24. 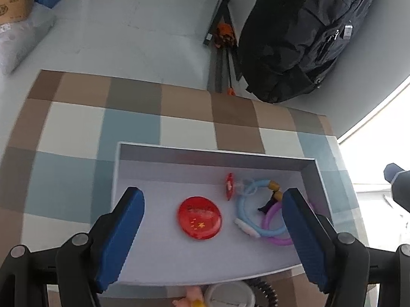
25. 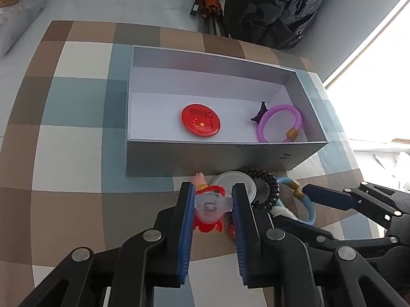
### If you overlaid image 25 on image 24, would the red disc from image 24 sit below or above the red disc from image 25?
Below

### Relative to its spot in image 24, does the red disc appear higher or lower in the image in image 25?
Higher

